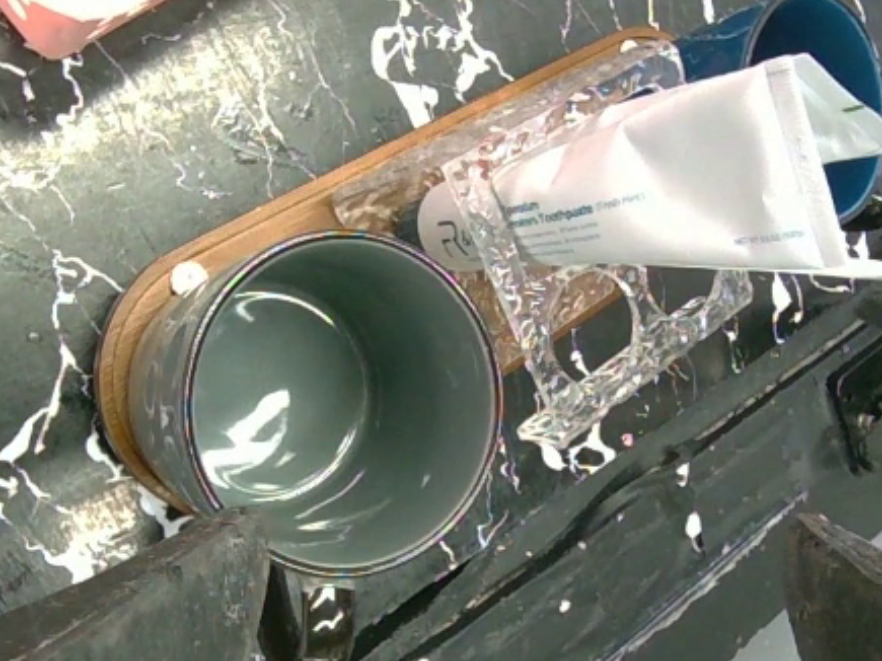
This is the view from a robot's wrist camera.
How much approach distance remains between the fingertips and the blue mug at <799, 23>? -> around 25.8 cm
How far ahead, along the approach direction, is the grey mug at <315, 398> from the gripper fingers? -> around 12.1 cm
Operator check: the grey mug at <315, 398> left or right of TCP? -> left
The blue mug at <799, 23>, relative to the gripper: left side or right side? -> right
